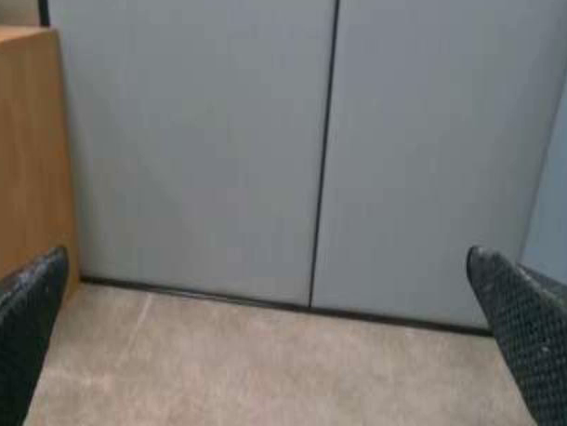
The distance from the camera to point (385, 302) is 99.3 cm.
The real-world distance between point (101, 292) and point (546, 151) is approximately 92.8 cm.
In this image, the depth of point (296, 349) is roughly 93.3 cm.
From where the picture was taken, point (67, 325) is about 92.4 cm away.
